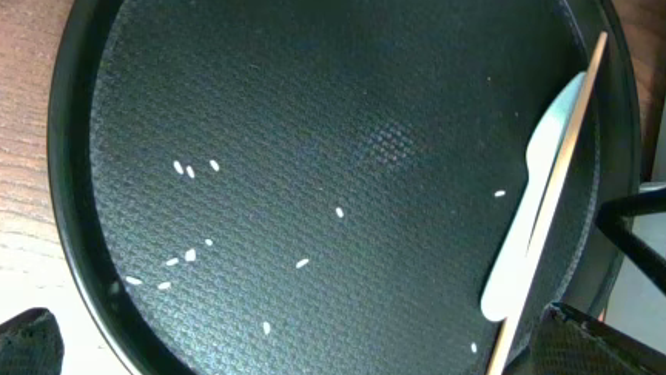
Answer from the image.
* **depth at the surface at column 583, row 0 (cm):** 33.6
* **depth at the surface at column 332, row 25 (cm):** 27.4
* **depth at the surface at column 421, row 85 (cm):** 30.0
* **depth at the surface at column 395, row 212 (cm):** 29.8
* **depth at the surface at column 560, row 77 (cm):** 34.3
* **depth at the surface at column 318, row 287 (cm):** 28.1
